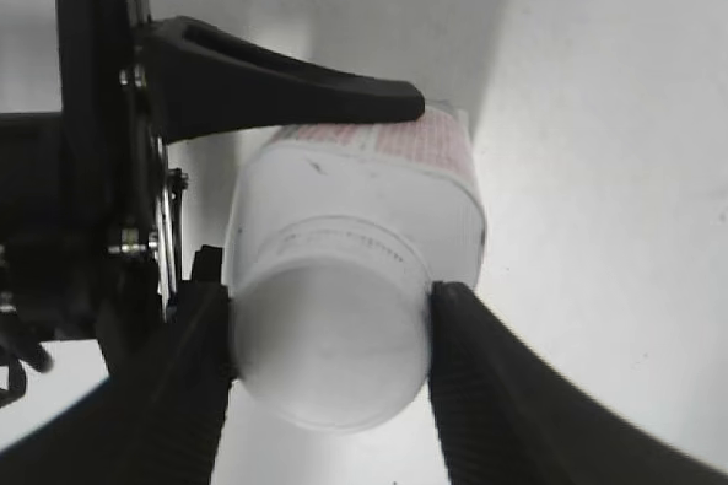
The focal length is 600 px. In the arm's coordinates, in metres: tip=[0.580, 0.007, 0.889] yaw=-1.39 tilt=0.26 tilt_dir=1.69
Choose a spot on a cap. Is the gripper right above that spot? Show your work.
Cap: at (328, 354)
Going straight down, the gripper lands at: (332, 328)
Error right in the picture ≈ 0.002 m
Error up in the picture ≈ 0.005 m (measured parallel to the ground, though from here the point appears below the landing spot)
Picture right, in the arm's axes = (cos(yaw), sin(yaw)) = (cos(-1.39), sin(-1.39)) = (0.180, -0.984)
Picture up, in the arm's axes = (-sin(yaw), cos(yaw)) = (0.984, 0.180)
Move = error right × picture right + error up × picture up = 0.002 × (0.180, -0.984) + 0.005 × (0.984, 0.180) = (0.005, -0.001) m
Target = tip + move = (0.580, 0.007) + (0.005, -0.001) = (0.585, 0.006) m
Distance to move = √(0.005² + (-0.001)²) = 0.005 m
Lined up (within 0.02 m)? 0.005 < 0.02, so yes
